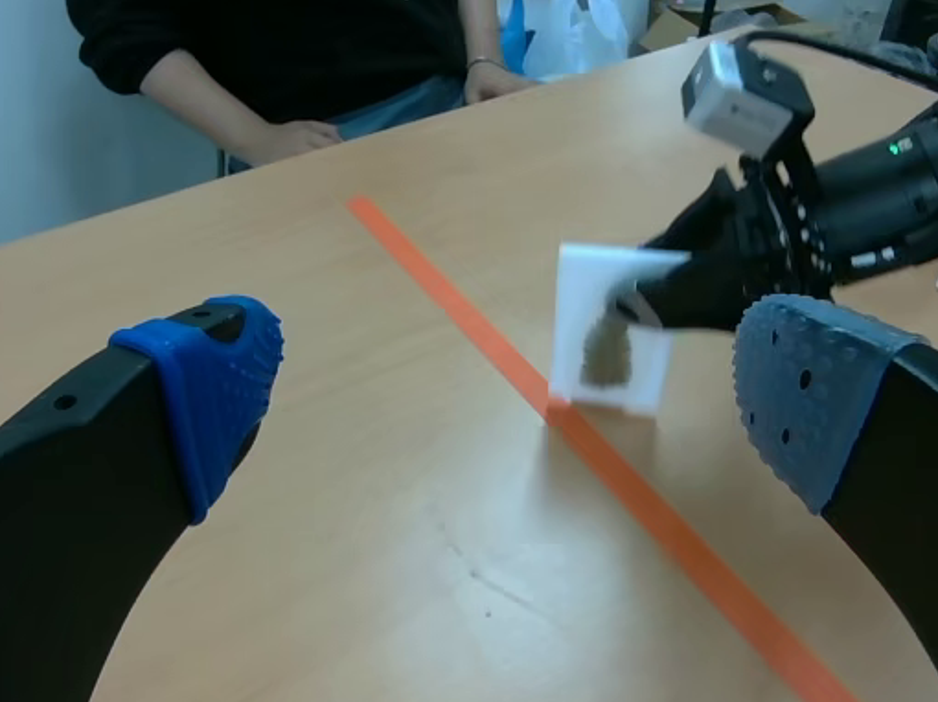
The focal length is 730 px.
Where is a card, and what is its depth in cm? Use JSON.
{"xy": [594, 271], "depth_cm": 36.6}
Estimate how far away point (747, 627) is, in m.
0.325
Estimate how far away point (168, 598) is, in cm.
34.2
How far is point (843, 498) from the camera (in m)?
0.106
